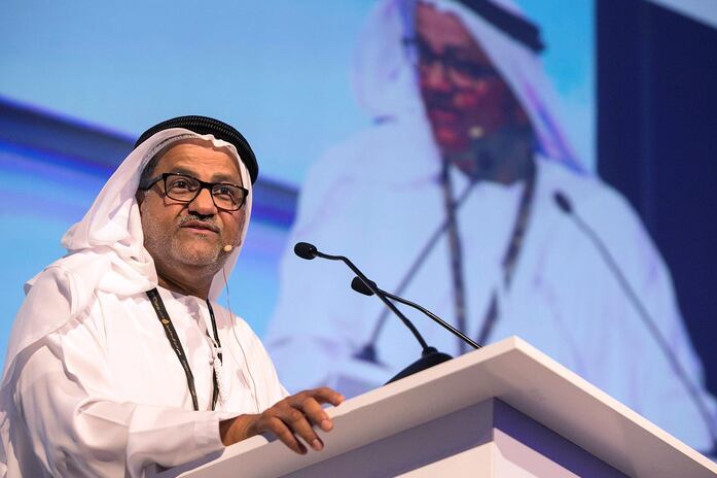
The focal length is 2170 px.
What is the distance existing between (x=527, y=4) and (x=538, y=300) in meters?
1.57

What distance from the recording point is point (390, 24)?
9.16m

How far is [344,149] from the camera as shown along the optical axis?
28.4ft

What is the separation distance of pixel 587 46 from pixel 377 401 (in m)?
7.05

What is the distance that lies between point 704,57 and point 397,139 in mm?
2726

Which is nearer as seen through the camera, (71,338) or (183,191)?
(71,338)

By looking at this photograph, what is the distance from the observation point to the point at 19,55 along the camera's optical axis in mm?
7464

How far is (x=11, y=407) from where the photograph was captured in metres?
4.85

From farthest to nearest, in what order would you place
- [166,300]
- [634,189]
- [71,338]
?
[634,189] → [166,300] → [71,338]

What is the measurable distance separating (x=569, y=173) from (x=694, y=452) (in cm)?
591

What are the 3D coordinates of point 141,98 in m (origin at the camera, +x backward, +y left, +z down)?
(-7.83, 0.78, -0.51)

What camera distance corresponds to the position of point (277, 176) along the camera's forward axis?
27.2 feet

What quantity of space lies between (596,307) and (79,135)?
289 cm

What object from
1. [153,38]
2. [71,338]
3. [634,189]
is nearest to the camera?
[71,338]

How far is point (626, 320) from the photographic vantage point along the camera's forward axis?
9.59 metres

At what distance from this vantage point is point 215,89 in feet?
26.8

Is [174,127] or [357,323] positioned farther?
[357,323]

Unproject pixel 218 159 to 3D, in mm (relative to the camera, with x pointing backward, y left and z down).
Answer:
(-6208, 400, -228)

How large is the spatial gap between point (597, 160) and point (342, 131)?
1782 mm

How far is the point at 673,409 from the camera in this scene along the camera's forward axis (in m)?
9.54

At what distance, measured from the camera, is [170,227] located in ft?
19.4

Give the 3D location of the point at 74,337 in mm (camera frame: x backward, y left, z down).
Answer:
(-4845, 634, 219)
